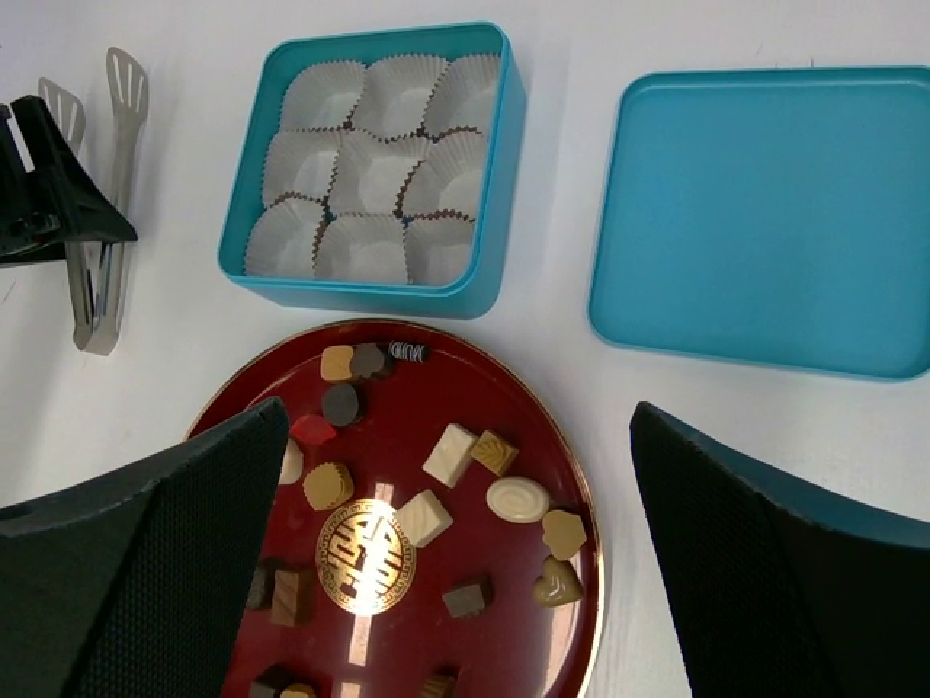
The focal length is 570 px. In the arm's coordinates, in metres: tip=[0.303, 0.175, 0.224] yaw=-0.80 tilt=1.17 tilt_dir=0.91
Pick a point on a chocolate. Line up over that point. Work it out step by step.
Chocolate: pixel (449, 452)
Where the gripper would land: (566, 465)
Offset right in the picture ≈ -0.069 m
Offset up in the picture ≈ 0.009 m
Picture right, in the arm's axes = (cos(yaw), sin(yaw)) = (cos(-0.80), sin(-0.80)) = (0.697, -0.717)
Picture up, in the arm's axes = (-sin(yaw), cos(yaw)) = (0.717, 0.697)
Move = offset right · picture right + offset up · picture up = -0.069 · (0.697, -0.717) + 0.009 · (0.717, 0.697) = (-0.042, 0.056) m
Goal = tip + move = (0.303, 0.175) + (-0.042, 0.056) = (0.261, 0.231) m
Length of the move = √((-0.042)² + 0.056²) = 0.070 m
Already lined up (within 0.02 m)? 0.070 ≥ 0.02, so no
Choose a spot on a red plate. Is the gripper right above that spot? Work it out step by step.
Red plate: pixel (451, 380)
Where the gripper would land: (566, 465)
Offset right in the picture ≈ -0.073 m
Offset up in the picture ≈ 0.057 m
Picture right, in the arm's axes = (cos(yaw), sin(yaw)) = (cos(-0.80), sin(-0.80)) = (0.697, -0.717)
Picture up, in the arm's axes = (-sin(yaw), cos(yaw)) = (0.717, 0.697)
Move = offset right · picture right + offset up · picture up = -0.073 · (0.697, -0.717) + 0.057 · (0.717, 0.697) = (-0.010, 0.092) m
Goal = tip + move = (0.303, 0.175) + (-0.010, 0.092) = (0.293, 0.267) m
Length of the move = √((-0.010)² + 0.092²) = 0.093 m
Lined up (within 0.02 m)? 0.093 ≥ 0.02, so no
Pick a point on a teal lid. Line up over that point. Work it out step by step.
Teal lid: pixel (770, 218)
Where the gripper would land: (566, 465)
Offset right in the picture ≈ 0.127 m
Offset up in the picture ≈ 0.144 m
Picture right, in the arm's axes = (cos(yaw), sin(yaw)) = (cos(-0.80), sin(-0.80)) = (0.697, -0.717)
Picture up, in the arm's axes = (-sin(yaw), cos(yaw)) = (0.717, 0.697)
Move = offset right · picture right + offset up · picture up = 0.127 · (0.697, -0.717) + 0.144 · (0.717, 0.697) = (0.192, 0.009) m
Goal = tip + move = (0.303, 0.175) + (0.192, 0.009) = (0.495, 0.184) m
Length of the move = √(0.192² + 0.009²) = 0.192 m
Already lined up (within 0.02 m)? 0.192 ≥ 0.02, so no
